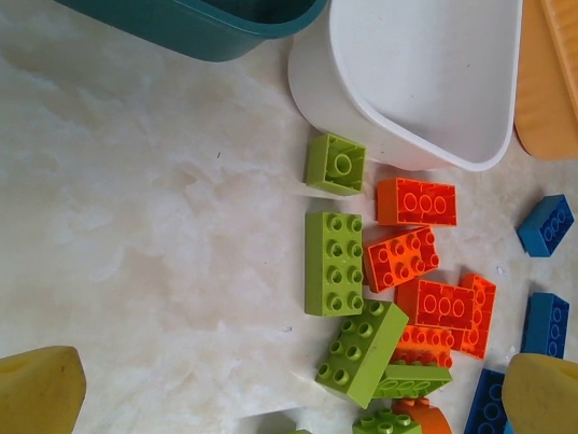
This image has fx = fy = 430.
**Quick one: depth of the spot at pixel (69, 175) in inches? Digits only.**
8.0

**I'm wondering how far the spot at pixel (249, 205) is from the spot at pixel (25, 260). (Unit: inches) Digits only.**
4.6

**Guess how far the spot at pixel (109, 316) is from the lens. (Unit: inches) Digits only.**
8.2

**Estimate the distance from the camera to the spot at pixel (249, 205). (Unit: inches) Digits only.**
10.0

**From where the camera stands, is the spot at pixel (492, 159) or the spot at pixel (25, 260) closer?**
spot at pixel (25, 260)

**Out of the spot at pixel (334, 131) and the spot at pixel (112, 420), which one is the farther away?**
spot at pixel (334, 131)

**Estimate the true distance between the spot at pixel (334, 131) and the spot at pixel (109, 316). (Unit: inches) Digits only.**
6.5

